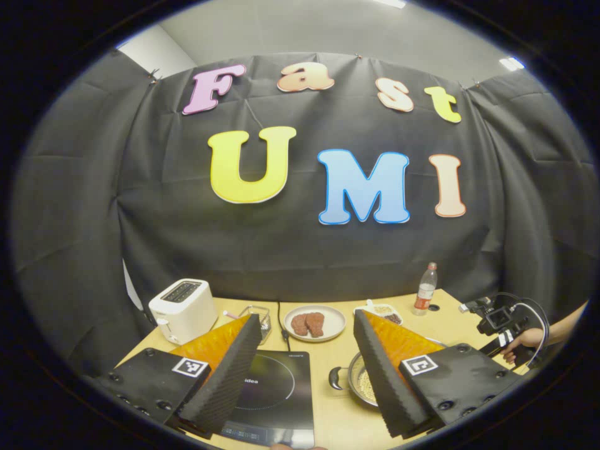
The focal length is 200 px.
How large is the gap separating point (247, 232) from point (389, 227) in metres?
0.556

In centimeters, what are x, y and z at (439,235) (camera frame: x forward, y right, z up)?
(74.1, 62.3, -5.4)

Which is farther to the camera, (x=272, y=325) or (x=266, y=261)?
(x=266, y=261)

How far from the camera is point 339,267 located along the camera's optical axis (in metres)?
0.772

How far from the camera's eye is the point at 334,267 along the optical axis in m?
0.771

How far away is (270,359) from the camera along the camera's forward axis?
0.387 meters

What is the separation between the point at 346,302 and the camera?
2.481 feet

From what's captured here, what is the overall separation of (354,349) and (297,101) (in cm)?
100.6

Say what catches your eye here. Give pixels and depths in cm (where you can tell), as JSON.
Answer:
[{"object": "pot", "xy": [362, 384]}, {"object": "cooktop", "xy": [272, 394]}, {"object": "white toaster", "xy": [182, 309], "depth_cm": 43.3}]

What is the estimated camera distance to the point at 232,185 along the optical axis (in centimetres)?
69.9

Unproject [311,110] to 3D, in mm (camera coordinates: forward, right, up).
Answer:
(667, 43, 508)

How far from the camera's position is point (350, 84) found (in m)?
0.641

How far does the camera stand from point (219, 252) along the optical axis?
2.415ft

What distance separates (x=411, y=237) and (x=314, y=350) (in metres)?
0.617

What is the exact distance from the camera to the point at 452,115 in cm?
66.5

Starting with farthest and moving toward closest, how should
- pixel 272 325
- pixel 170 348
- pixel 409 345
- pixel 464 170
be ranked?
pixel 464 170
pixel 272 325
pixel 170 348
pixel 409 345

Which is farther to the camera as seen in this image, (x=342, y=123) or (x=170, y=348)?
(x=342, y=123)

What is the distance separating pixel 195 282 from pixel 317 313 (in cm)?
43.8
